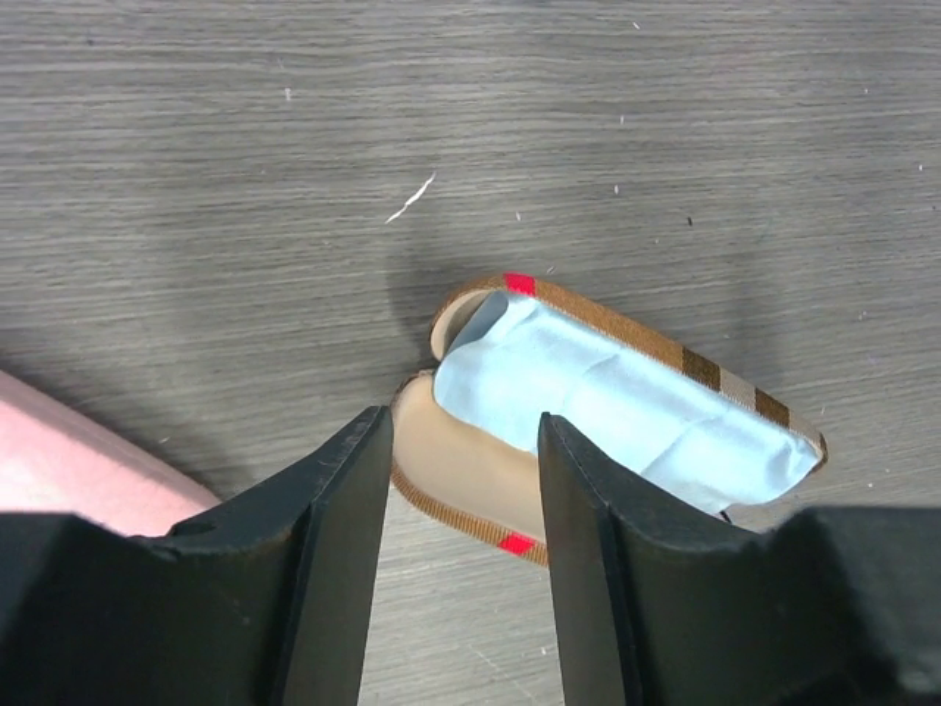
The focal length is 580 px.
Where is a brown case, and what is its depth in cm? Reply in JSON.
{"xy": [456, 471], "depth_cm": 19.8}
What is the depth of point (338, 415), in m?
0.22
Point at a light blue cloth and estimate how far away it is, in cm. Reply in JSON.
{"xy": [524, 361], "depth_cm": 20.4}
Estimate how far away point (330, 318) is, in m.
0.22
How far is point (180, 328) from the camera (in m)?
0.21
